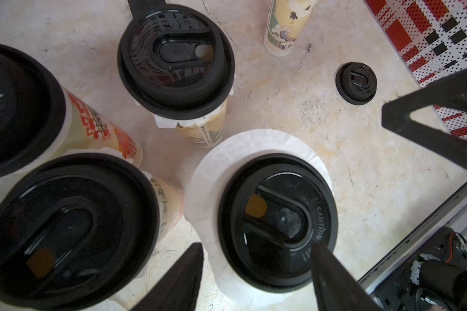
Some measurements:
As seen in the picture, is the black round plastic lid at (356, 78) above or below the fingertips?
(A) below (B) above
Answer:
(B) above
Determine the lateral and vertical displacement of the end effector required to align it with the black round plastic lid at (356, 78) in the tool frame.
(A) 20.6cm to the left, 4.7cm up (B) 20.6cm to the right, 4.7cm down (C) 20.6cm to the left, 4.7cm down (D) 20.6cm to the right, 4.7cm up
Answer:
(D) 20.6cm to the right, 4.7cm up
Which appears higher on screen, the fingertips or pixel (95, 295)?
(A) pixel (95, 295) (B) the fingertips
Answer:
(B) the fingertips
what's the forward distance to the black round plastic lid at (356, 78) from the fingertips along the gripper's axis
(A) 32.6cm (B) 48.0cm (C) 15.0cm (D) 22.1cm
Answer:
(A) 32.6cm
